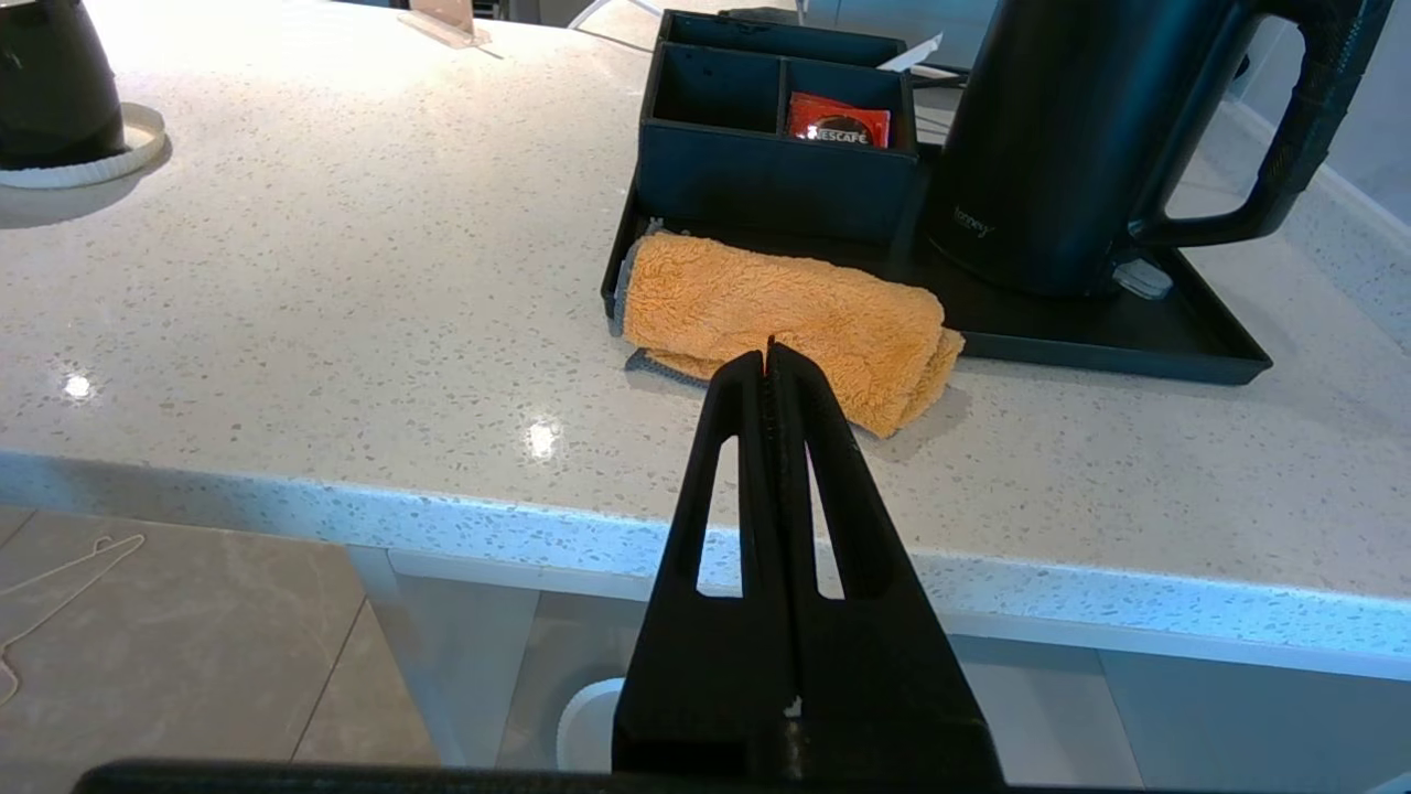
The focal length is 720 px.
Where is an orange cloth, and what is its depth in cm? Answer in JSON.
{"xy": [718, 296], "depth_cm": 31.9}
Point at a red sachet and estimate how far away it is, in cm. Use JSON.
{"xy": [825, 119], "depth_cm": 45.0}
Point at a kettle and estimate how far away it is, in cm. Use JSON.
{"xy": [1099, 75], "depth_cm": 34.0}
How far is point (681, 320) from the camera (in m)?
0.319
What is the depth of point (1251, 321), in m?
0.428
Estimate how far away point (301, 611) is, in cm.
110.4
